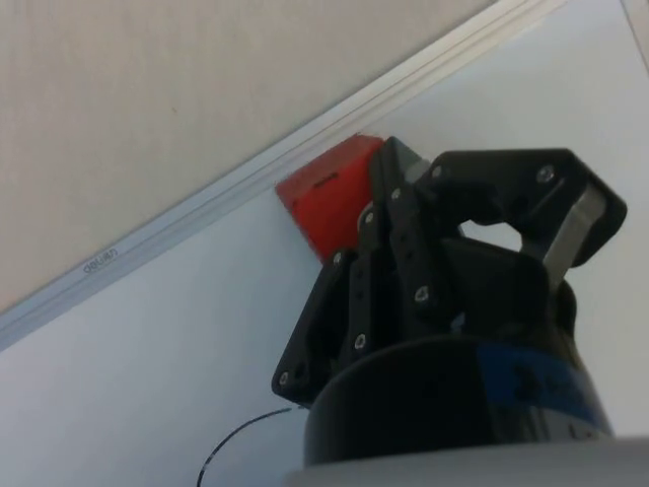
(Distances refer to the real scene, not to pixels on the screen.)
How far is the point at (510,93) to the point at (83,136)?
20.8 centimeters.

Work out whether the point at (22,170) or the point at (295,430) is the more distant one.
The point at (295,430).

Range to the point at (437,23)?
28.2 centimeters.

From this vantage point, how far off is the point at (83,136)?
30.7 centimeters.

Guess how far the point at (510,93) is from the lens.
29.5 centimeters.

